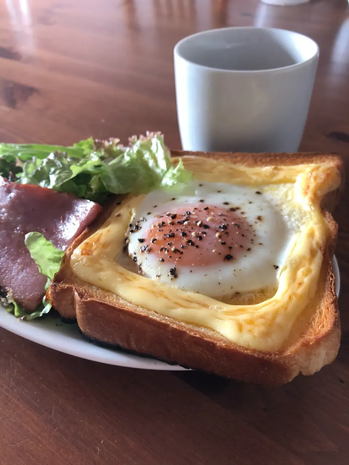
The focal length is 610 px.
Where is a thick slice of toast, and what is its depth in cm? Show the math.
Location: (201, 340)
Endpoints: (64, 316), (336, 298)
Apparent size = √((336 - 64)² + (316 - 298)²) = 273 px
Actual size ≈ 12.1 cm
Depth = focal length × actual size / apparent size = 610 × 12.1 / 273 = 27.0 cm
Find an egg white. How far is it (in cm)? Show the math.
Location: (226, 271)
Endpoints: (128, 236), (289, 242)
Apparent size = √((289 - 128)² + (242 - 236)²) = 161 px
Actual size ≈ 7.8 cm
Depth = focal length × actual size / apparent size = 610 × 7.8 / 161 = 29.6 cm
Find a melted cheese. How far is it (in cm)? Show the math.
Location: (201, 307)
Endpoints: (81, 279), (325, 240)
Apparent size = √((325 - 81)² + (279 - 240)²) = 247 px
Actual size ≈ 11.5 cm
Depth = focal length × actual size / apparent size = 610 × 11.5 / 247 = 28.4 cm
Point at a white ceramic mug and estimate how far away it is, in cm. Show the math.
Location: (244, 89)
Endpoints: (177, 104), (315, 73)
Apparent size = √((315 - 177)² + (104 - 73)²) = 141 px
Actual size ≈ 8.2 cm
Depth = focal length × actual size / apparent size = 610 × 8.2 / 141 = 35.5 cm
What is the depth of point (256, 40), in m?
0.37
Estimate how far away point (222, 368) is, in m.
0.27
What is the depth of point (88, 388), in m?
0.28
